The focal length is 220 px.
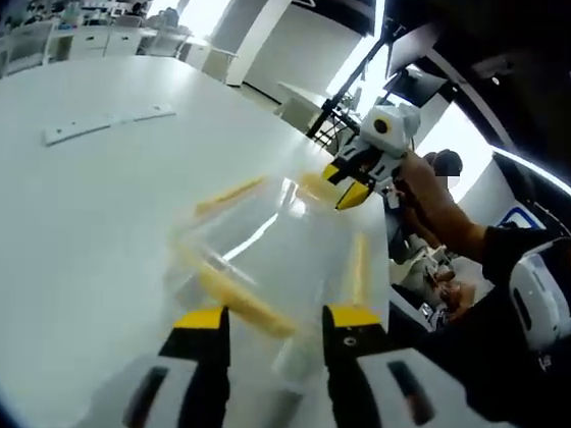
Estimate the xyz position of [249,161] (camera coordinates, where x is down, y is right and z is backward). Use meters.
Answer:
(-0.104, -0.071, -0.412)

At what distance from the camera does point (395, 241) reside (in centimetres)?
124.3

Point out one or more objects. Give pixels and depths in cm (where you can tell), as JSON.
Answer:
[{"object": "white table", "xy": [76, 219]}, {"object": "clear storage box", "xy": [280, 245]}, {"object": "yellow end latch", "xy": [245, 306]}, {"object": "flat white strip", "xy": [107, 122], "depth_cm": 25.5}]

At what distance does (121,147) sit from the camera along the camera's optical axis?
0.245 m

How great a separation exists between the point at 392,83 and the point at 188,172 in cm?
189.9

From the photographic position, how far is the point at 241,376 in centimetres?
14.6

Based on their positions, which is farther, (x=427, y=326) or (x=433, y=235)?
(x=433, y=235)

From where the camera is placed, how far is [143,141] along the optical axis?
0.281 metres

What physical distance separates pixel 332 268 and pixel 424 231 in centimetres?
118.5

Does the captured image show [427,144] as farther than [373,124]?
Yes

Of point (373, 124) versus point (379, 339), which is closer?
point (379, 339)

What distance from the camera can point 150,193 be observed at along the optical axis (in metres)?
0.228

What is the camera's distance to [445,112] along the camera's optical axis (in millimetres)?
3449

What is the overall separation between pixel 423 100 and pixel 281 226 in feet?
4.989

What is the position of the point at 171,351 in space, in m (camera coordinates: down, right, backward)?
(0.052, -0.041, -0.060)

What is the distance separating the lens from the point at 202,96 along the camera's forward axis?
0.552 meters

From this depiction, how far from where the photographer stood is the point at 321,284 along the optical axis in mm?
279

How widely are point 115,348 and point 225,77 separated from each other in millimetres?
4205
